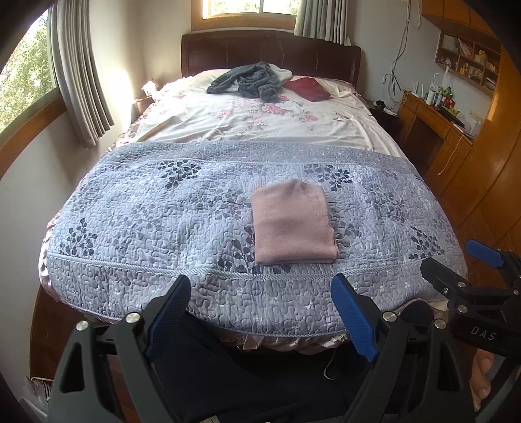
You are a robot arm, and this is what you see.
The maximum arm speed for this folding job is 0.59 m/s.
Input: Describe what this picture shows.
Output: A bedroom seen from above the foot of a bed, with a folded pink cloth item lying on a grey patterned quilt and black gripper parts at the edges of the view.
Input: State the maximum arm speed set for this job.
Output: 0.59 m/s
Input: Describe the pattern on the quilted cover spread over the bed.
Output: Dark floral or leafy sprigs
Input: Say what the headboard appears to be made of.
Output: It appears to be made of dark, reddish-brown wood.
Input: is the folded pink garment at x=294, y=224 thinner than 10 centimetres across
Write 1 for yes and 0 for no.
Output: 0
